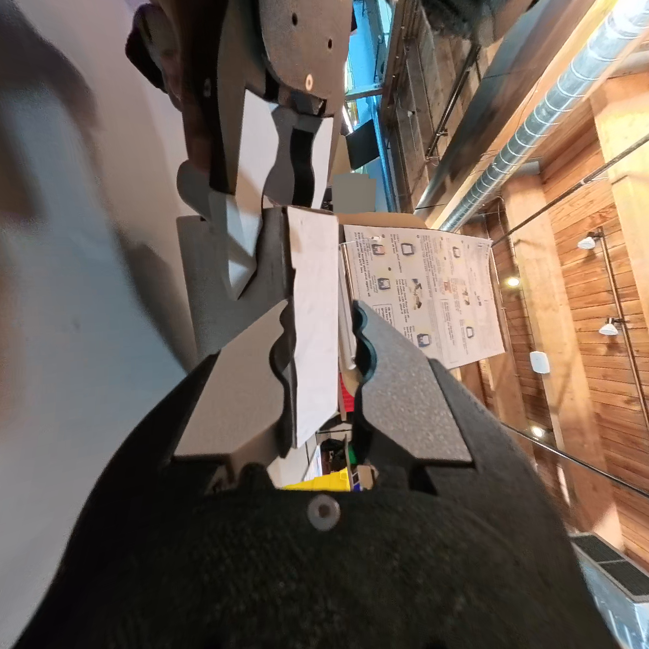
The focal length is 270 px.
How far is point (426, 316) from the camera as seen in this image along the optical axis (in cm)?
52.1

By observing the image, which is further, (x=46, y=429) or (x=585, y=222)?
(x=585, y=222)

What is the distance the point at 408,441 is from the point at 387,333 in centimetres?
4.6

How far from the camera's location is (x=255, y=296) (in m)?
0.163

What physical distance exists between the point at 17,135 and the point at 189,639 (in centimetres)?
19.1

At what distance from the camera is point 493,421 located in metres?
0.071

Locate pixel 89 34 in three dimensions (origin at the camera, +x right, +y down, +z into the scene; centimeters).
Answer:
(-14.6, -18.1, 17.0)

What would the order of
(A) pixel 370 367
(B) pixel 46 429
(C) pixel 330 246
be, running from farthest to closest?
(C) pixel 330 246
(B) pixel 46 429
(A) pixel 370 367

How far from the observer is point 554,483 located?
3809 mm

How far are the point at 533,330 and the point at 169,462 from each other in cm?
406.5

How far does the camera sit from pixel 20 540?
0.100m

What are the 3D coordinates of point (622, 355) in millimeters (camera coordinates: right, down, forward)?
(2858, 293, 2609)

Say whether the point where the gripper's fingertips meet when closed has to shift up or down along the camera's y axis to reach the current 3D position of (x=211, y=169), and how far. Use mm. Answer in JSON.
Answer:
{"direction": "up", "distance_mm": 55}

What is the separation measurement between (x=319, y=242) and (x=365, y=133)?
7.286ft

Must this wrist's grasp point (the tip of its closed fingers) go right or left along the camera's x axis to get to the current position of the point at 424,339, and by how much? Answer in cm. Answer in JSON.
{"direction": "right", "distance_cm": 18.8}

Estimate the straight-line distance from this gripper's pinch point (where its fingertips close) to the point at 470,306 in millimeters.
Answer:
551

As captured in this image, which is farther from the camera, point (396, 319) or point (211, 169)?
point (396, 319)

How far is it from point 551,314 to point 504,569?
4.028 m

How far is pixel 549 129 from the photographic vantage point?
2.213m

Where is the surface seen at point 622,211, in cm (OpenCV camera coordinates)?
(225.5, -85.9, 206.3)

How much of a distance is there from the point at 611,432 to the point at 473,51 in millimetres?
4782

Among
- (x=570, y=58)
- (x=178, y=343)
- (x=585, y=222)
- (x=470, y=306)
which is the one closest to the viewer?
(x=178, y=343)

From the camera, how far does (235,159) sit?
0.391ft

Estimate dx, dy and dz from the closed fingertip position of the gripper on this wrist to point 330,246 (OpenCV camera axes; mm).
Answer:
(4, -36, 22)

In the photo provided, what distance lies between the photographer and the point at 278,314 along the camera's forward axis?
0.116 metres

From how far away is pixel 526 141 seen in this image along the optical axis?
2.380 m

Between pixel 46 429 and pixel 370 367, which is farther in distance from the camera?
pixel 46 429
